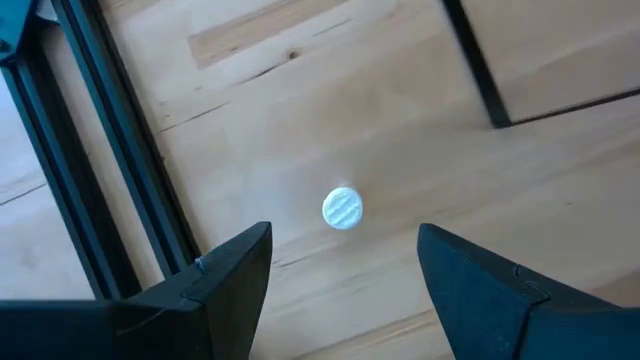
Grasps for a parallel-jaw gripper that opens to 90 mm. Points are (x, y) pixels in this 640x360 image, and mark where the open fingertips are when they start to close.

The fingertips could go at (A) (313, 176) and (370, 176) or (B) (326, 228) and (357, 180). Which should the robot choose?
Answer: B

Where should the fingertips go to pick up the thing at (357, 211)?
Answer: [[312, 193], [375, 220]]

